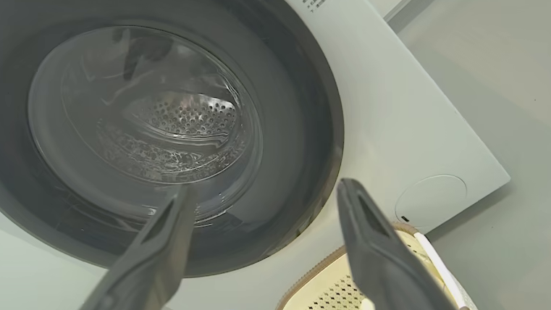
**Which is closer: point (269, 245), point (287, 150)?**
Point (287, 150).

**Point (119, 300) from point (394, 127), distance, in cm?**
43.8 centimeters.

**What distance is point (30, 127) from the camera at, in cm?**
43.4 centimeters.

**Give me the range from the camera to point (160, 91). In cm, please.**
46.9 centimeters.

**How far from the camera would you say point (279, 166) is, in cm?**
45.8 centimeters.

**Depth reading at point (119, 300), in cm?**
6.8 centimeters.

